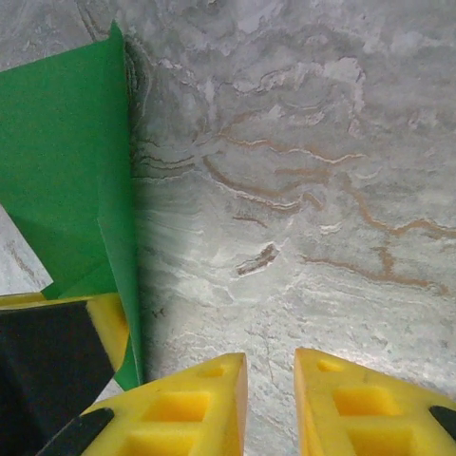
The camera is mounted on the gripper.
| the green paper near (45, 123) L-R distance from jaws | 4.5 in left |
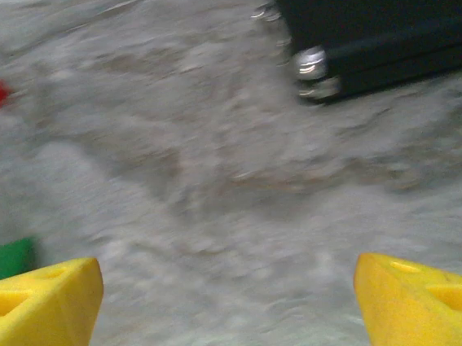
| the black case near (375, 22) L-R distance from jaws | 4.1 in right |
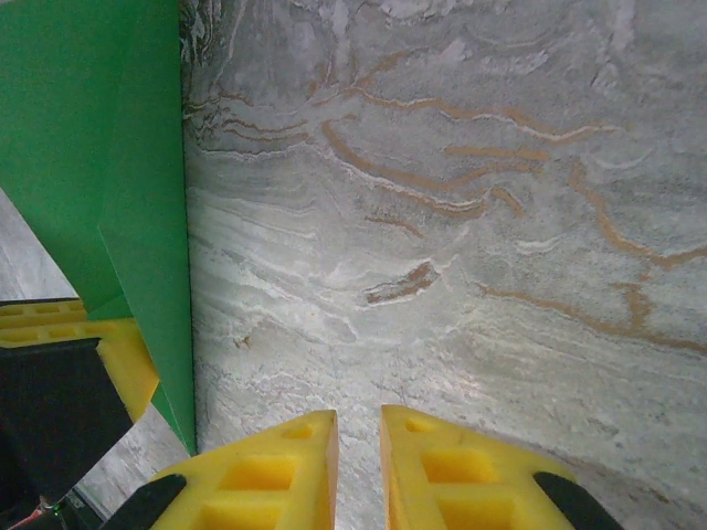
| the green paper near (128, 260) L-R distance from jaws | 3.2 in left |
